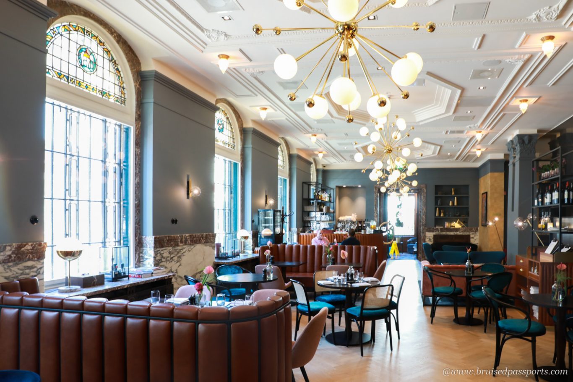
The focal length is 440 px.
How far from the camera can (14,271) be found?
14.1 feet

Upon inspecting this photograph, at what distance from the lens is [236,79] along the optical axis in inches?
299

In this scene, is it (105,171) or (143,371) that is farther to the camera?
(105,171)

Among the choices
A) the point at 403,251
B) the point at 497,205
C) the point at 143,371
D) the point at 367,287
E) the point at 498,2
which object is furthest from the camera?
the point at 403,251

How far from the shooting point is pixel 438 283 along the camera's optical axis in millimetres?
8930

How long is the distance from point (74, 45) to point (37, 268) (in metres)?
2.83

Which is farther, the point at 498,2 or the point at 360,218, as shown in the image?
the point at 360,218

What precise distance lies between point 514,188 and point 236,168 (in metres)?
7.24

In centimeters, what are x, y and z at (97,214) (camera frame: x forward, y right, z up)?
(616, -261, -33)

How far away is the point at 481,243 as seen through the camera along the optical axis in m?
17.6

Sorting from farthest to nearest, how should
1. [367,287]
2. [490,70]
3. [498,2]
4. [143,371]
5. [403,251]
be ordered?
1. [403,251]
2. [490,70]
3. [367,287]
4. [498,2]
5. [143,371]

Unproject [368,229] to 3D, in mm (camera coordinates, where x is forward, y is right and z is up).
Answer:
(16766, 3078, -1464)

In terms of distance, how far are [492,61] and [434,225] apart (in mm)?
13473

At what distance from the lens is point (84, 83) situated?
5.79 meters

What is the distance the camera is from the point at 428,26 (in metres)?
3.16

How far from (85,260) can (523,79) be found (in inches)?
281

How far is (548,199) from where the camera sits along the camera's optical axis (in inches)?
360

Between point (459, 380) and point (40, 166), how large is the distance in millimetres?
4994

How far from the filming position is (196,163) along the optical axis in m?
8.28

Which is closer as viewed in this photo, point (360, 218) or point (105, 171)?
point (105, 171)

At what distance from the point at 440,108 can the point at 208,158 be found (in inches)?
207

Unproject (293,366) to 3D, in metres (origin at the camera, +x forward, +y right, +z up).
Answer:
(3.74, 0.05, -1.47)

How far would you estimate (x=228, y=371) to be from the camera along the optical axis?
3.13m
